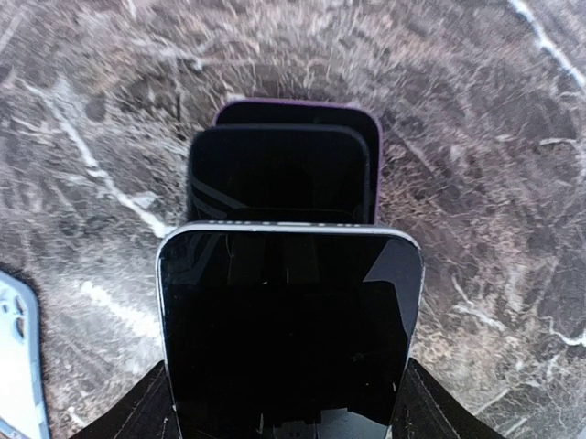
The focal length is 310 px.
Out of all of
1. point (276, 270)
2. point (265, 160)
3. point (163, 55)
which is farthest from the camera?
point (163, 55)

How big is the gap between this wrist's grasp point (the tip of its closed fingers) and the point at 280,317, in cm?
3.1

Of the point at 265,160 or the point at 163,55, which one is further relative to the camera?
the point at 163,55

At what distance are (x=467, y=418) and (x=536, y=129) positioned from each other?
0.592 feet

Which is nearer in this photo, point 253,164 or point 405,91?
point 253,164

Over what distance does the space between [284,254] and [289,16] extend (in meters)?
0.13

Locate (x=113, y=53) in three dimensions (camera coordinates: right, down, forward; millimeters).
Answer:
(-95, -92, 139)

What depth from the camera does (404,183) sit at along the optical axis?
148 mm

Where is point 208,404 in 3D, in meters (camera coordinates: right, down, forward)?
(-0.022, 0.054, 0.080)

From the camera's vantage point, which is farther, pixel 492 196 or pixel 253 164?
pixel 492 196

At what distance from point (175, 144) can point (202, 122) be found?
17 millimetres

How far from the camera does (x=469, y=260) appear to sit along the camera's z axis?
0.499 feet

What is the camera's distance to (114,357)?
152mm

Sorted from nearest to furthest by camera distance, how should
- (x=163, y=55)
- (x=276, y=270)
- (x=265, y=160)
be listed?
(x=276, y=270) → (x=265, y=160) → (x=163, y=55)

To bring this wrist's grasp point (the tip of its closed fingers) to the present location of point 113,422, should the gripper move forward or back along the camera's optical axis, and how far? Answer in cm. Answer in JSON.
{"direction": "back", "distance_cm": 4.0}

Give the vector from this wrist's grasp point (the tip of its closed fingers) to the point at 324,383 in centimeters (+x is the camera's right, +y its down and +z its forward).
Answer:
(1.1, -0.6, -1.3)

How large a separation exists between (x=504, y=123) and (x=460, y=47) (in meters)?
0.05

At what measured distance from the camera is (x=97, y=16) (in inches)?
5.38

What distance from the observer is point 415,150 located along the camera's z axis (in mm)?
147

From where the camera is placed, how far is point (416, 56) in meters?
0.14

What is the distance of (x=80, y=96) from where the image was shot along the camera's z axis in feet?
0.46

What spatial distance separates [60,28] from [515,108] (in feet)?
0.93

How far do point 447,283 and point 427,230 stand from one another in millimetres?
33

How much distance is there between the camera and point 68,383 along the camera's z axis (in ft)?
0.50

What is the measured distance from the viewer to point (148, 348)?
0.15 metres

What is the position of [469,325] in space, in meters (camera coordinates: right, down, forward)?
(0.108, 0.061, 0.155)

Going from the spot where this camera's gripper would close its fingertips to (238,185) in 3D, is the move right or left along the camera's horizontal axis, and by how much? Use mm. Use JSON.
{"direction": "left", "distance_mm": 18}
